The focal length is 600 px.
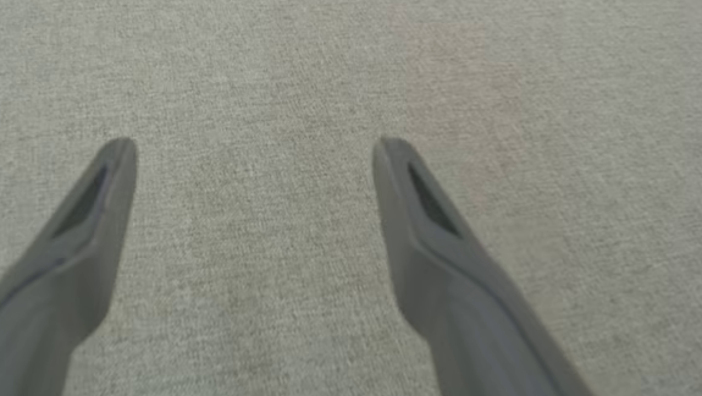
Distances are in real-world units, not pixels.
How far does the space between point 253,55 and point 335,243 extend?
0.089 metres

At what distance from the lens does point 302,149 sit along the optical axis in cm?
21.2

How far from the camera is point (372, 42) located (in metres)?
0.256

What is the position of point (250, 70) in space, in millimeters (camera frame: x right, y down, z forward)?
(-40, -50, 230)

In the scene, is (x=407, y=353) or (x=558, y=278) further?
(x=558, y=278)

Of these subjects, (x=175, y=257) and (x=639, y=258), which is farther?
(x=639, y=258)

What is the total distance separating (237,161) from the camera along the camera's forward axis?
203 millimetres

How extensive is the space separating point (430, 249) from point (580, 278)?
143 millimetres

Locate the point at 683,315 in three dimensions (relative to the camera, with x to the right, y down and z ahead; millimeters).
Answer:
(102, 36, 212)

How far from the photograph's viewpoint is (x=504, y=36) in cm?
27.6

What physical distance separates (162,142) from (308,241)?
0.202 feet

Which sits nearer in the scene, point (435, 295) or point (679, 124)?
point (435, 295)

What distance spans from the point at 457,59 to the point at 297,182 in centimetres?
10.0

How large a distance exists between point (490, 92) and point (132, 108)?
0.143 meters

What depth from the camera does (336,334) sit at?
0.590ft

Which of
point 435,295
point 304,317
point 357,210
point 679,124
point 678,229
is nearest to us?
point 435,295

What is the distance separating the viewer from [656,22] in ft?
1.018

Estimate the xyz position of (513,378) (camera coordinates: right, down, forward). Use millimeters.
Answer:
(16, 19, 70)

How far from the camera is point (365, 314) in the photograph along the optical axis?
0.185 metres

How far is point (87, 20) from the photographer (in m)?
0.231

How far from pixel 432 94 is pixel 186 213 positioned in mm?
111

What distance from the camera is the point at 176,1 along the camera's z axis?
9.83 inches

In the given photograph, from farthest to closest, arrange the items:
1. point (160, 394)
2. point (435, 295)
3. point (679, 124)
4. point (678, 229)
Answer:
point (679, 124)
point (678, 229)
point (160, 394)
point (435, 295)
